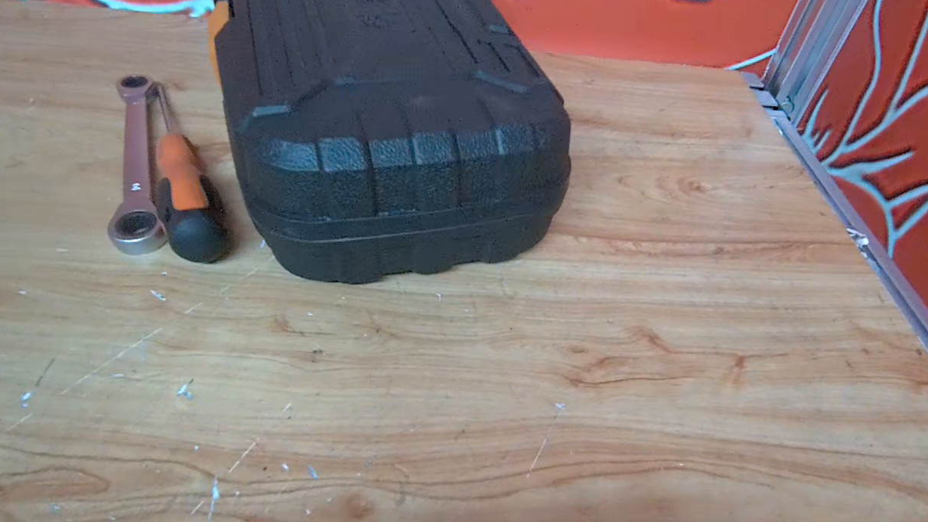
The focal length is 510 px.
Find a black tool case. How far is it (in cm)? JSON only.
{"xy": [382, 100], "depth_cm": 20.5}
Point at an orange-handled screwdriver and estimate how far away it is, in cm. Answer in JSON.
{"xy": [183, 187], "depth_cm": 22.2}
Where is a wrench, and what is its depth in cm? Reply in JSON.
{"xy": [136, 163], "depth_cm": 25.6}
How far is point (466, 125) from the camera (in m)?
0.202
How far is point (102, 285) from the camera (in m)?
0.218
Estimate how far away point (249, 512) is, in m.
0.170
